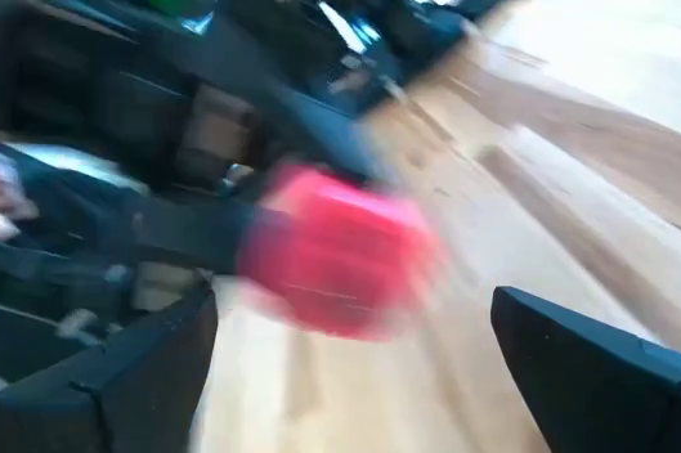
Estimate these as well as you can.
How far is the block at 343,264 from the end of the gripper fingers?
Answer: I estimate 0.9 inches.
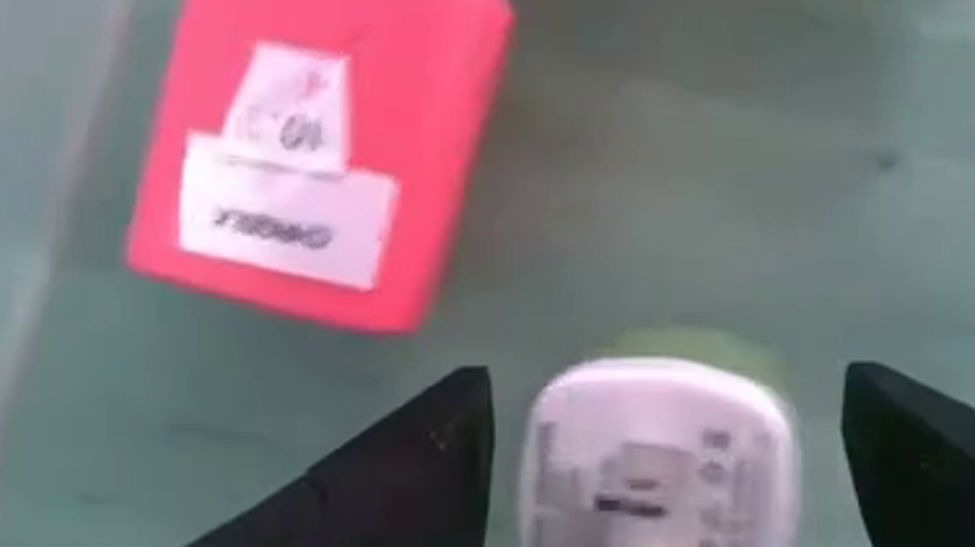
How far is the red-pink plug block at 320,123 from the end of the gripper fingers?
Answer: I estimate 2.2 inches.
